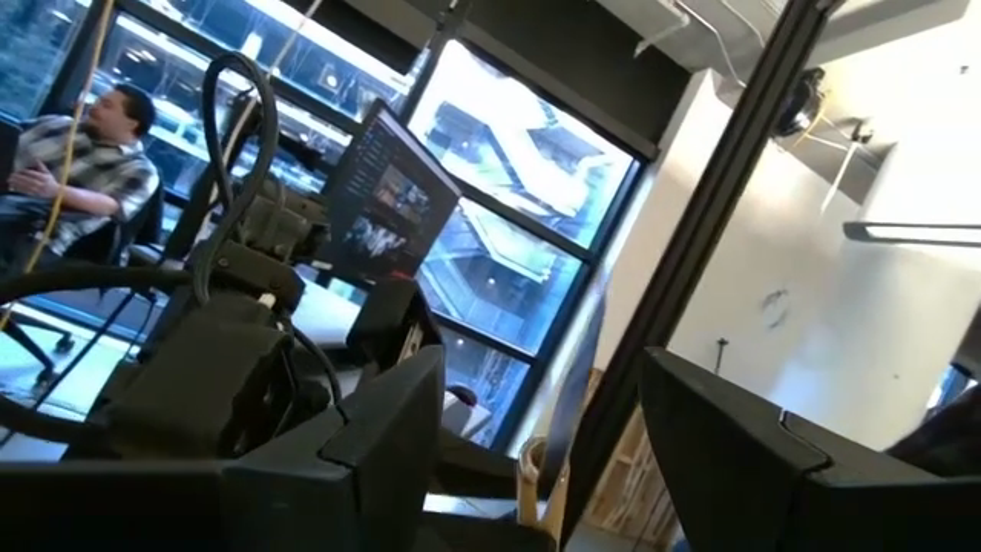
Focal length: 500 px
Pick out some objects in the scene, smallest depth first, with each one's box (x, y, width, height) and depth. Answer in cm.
black metal pole: [561, 0, 282, 547]; 49.2 cm
black computer monitor: [317, 101, 143, 180]; 118.2 cm
black computer monitor: [0, 113, 21, 77]; 163.7 cm
black office chair: [3, 186, 161, 197]; 219.1 cm
linear ceiling light: [843, 222, 138, 25]; 228.9 cm
black metal pole: [40, 0, 78, 115]; 258.8 cm
wooden pallet: [584, 408, 95, 142]; 352.1 cm

